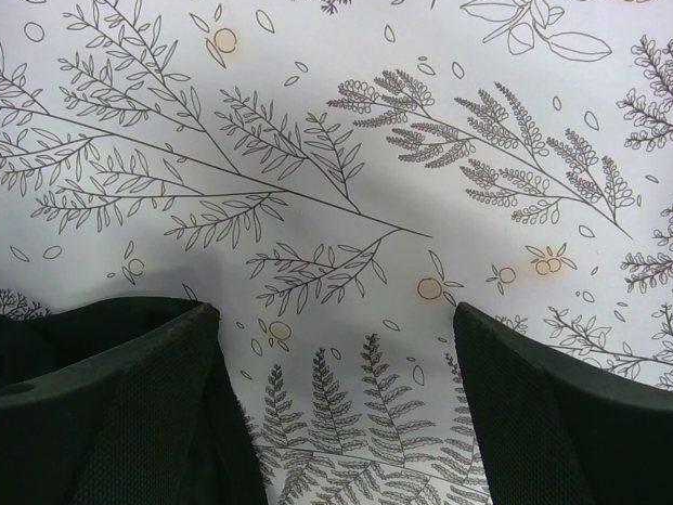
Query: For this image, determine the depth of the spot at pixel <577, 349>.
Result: Roughly 15.4 centimeters
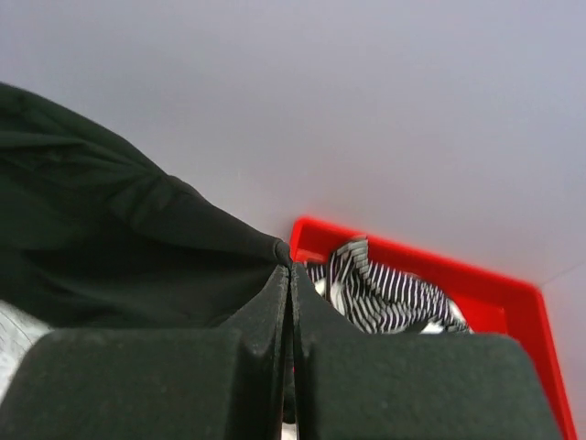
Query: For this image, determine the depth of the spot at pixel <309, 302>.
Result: Roughly 9.9 centimeters
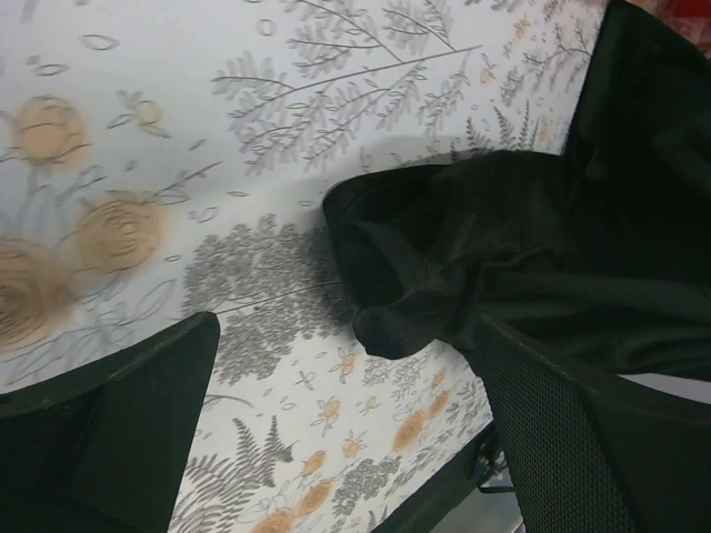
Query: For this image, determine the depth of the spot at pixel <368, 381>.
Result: Roughly 30.5 centimeters
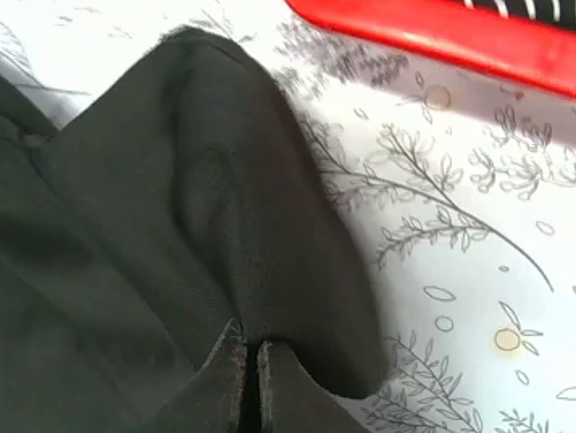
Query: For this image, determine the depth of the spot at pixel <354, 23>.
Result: Roughly 15.9 centimeters
